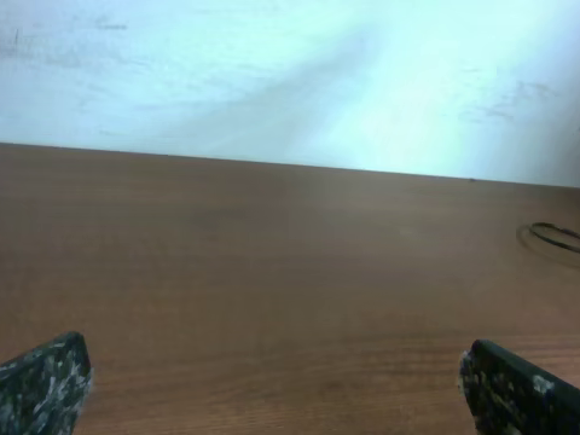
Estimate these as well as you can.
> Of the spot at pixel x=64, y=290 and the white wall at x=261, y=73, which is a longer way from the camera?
The white wall at x=261, y=73
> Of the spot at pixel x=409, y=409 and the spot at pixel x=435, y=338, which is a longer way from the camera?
The spot at pixel x=435, y=338
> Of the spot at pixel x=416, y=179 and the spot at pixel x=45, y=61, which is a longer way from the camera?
The spot at pixel x=416, y=179
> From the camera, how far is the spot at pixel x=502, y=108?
72.0 centimetres
